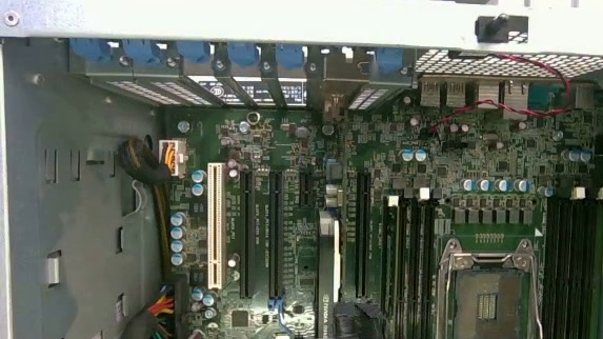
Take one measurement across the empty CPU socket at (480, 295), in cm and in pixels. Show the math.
Actual size ≈ 7.6 cm
Opposite edges: (438, 295), (536, 297)
Apparent size = √((536 - 438)² + (297 - 295)²) = 98 px
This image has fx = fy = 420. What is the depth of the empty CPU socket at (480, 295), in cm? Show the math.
Distance from the camera = focal length × actual size / apparent size = 420 × 7.6 / 98 = 32.6 cm
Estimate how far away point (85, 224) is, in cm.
19.5
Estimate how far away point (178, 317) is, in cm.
27.3
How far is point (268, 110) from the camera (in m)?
0.290
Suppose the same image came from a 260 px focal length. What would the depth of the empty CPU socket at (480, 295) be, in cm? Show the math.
Distance from the camera = focal length × actual size / apparent size = 260 × 7.6 / 98 = 20.2 cm
